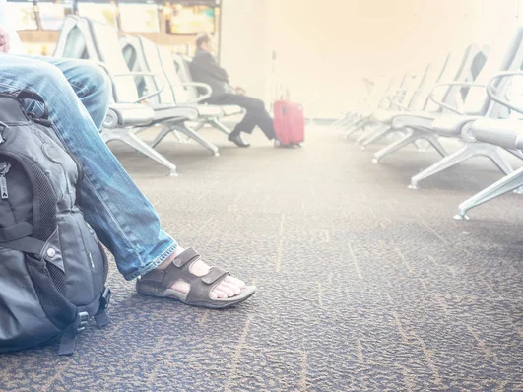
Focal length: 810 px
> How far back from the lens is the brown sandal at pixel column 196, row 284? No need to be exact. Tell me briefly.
Around 1.8 m.
